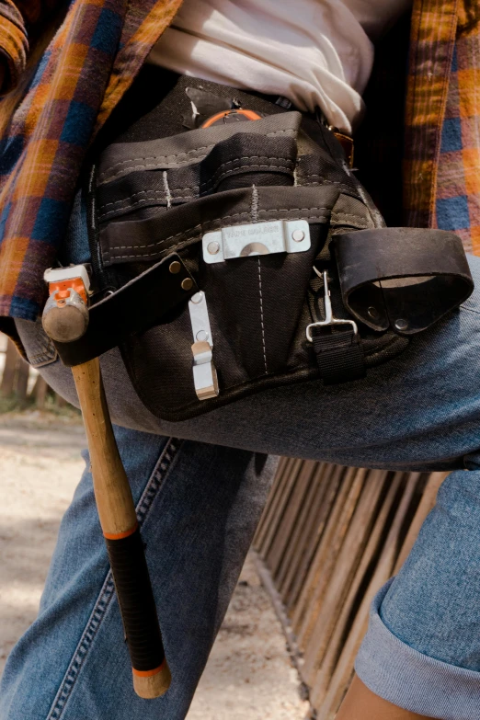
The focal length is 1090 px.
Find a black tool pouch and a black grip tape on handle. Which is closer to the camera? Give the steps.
Black tool pouch: pixel (252, 267), depth ≈ 75.1 cm
Black grip tape on handle: pixel (136, 601), depth ≈ 83.1 cm
Compare the depths: 75.1 < 83.1
Answer: black tool pouch
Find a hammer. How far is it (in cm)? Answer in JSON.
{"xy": [108, 489], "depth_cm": 80.8}
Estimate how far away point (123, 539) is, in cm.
81.9
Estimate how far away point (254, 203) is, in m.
0.753
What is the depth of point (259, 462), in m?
1.042
